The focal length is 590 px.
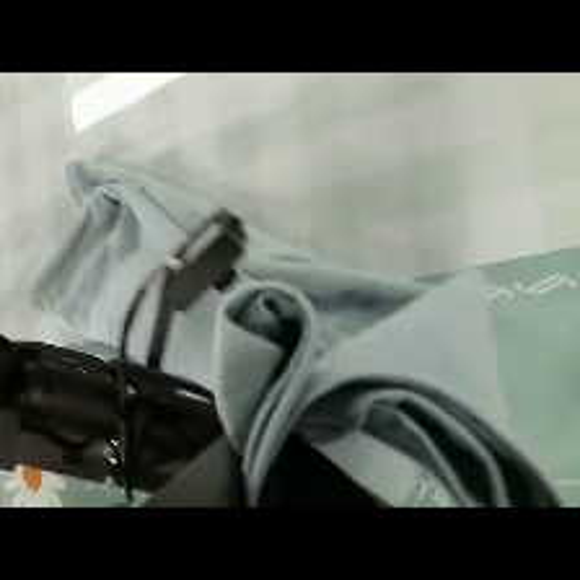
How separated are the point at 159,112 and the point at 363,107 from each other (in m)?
0.203

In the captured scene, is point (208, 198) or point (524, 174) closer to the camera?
point (524, 174)

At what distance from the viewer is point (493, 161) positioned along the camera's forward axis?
36.6 centimetres

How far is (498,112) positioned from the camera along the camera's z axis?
0.364m

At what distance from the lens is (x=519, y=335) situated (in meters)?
0.356

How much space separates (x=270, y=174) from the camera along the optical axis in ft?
1.518

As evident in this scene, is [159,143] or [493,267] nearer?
[493,267]

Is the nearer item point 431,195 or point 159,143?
point 431,195

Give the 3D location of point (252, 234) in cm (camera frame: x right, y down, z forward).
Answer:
(0.1, -6.9, 46.3)

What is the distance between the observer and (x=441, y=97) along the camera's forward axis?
385 mm

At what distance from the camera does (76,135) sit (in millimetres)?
603

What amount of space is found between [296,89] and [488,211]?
17.5 cm

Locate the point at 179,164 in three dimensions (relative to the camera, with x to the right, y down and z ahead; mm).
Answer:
(-63, -138, 519)

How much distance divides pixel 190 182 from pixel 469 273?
25.2cm

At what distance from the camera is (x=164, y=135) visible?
530 millimetres

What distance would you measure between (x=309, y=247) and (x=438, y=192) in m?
0.101

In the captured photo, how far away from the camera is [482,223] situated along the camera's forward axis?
0.369 meters

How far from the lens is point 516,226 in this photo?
1.174 feet

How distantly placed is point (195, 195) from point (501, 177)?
24.8cm

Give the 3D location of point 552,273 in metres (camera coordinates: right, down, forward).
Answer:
(0.175, -0.029, 0.346)

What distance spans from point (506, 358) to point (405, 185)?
131 millimetres
